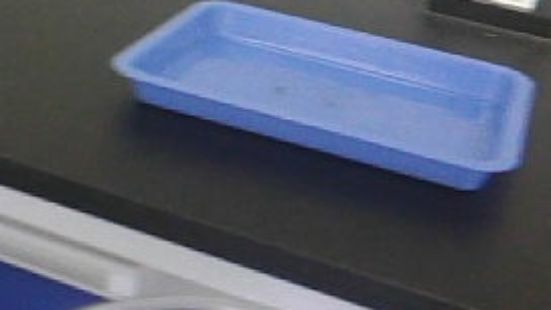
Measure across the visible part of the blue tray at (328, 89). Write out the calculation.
Real size ≈ 33.0 cm
Opposite edges: (139, 42), (524, 138)
Size in the image = sqrt((524 - 139)^2 + (138 - 42)^2) = 397 px
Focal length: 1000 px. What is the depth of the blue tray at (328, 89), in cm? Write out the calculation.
Distance = focal length * real size / size in the image = 1000 * 33.0 / 397 = 83.1 cm
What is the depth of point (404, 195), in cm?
74.1
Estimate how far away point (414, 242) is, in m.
0.681
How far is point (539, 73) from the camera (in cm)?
103.9
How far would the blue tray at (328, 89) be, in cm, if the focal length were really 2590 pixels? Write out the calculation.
Distance = focal length * real size / size in the image = 2590 * 33.0 / 397 = 215.3 cm
